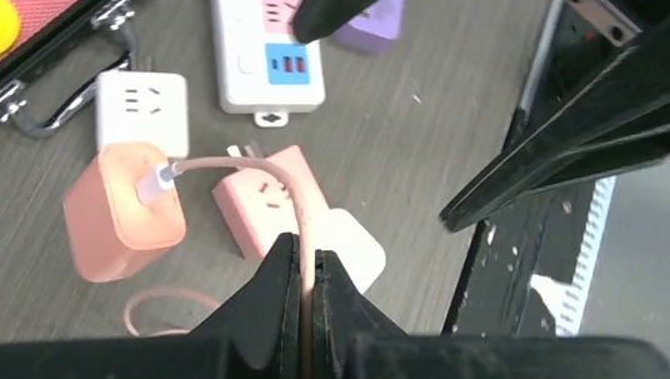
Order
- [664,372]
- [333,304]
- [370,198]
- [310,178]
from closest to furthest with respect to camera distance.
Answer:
[664,372], [333,304], [310,178], [370,198]

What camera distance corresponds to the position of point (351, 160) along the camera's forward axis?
0.457 metres

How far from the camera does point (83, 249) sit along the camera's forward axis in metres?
0.200

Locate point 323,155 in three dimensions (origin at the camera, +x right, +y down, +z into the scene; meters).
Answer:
(-0.010, -0.028, 0.448)

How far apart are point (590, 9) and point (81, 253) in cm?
20.2

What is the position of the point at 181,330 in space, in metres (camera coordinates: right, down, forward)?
(-0.111, 0.102, 0.386)

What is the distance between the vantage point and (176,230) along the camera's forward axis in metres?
0.199

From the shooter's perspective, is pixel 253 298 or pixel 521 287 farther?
pixel 521 287

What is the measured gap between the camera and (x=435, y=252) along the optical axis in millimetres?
473

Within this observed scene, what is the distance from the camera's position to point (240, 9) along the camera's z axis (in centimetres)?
40.9

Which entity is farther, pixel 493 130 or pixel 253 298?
pixel 493 130

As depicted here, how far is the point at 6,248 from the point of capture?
0.355 meters

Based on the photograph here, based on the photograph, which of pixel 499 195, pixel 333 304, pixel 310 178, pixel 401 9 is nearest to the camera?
pixel 333 304

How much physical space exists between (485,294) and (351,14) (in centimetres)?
35.0

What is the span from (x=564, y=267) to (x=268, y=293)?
1.570ft

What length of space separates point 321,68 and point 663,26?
0.351 m

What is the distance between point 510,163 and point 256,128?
305 millimetres

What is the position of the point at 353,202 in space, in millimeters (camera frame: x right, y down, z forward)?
(15, 10, 452)

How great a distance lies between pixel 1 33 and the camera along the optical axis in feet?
1.141

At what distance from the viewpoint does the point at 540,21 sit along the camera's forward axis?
559 millimetres

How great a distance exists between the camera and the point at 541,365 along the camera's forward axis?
0.111 feet

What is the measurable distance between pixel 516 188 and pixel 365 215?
29.8cm

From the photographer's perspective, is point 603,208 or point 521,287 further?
point 603,208
